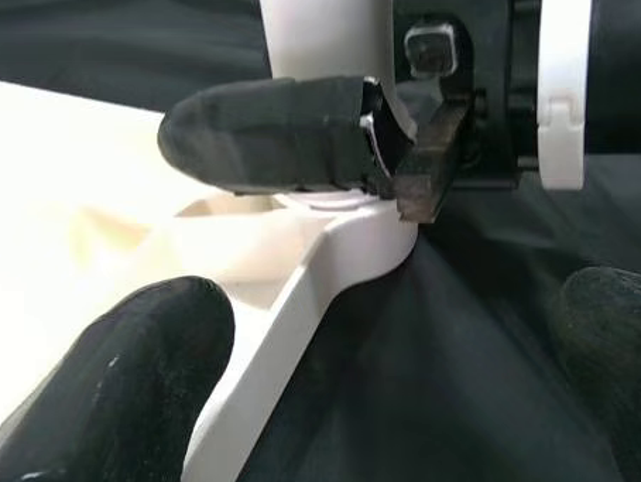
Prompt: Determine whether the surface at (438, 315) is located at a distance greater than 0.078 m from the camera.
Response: yes

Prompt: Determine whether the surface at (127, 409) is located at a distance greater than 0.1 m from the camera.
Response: no

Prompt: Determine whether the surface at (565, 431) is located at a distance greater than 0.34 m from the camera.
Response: no

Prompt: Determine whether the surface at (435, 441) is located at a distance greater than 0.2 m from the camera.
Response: no

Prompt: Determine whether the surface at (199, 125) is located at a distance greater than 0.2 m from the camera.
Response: no

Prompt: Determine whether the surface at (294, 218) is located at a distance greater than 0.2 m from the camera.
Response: no

